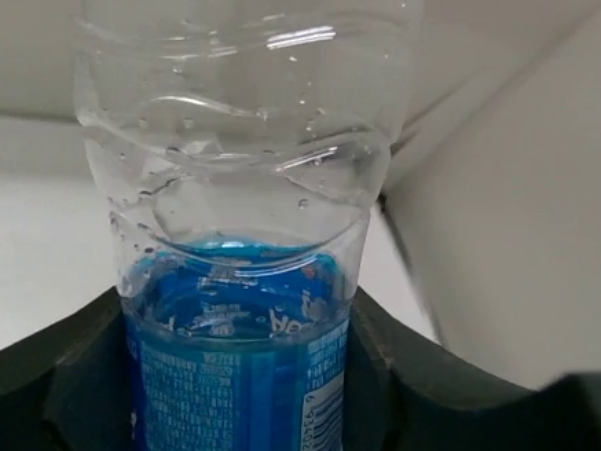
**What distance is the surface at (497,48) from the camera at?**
around 0.766 meters

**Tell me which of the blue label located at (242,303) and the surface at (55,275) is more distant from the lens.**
the surface at (55,275)

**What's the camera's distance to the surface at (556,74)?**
around 0.770 meters

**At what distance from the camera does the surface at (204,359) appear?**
around 0.103 meters

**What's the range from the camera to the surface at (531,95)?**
around 0.800 meters

